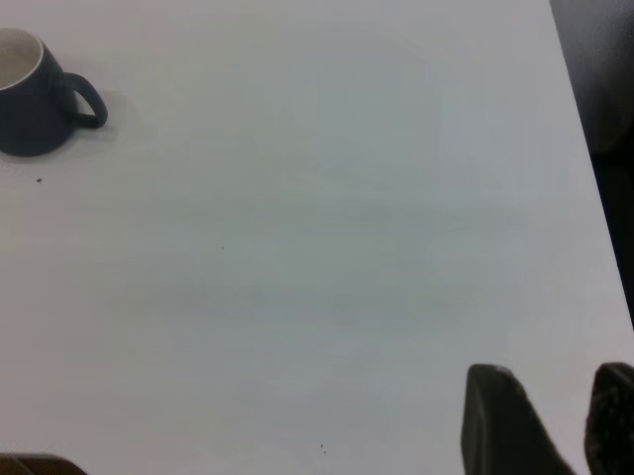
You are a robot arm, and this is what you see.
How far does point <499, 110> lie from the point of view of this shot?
About 614 millimeters from the camera.
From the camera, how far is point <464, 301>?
The depth is 511 millimeters.
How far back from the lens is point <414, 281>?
519 millimeters.
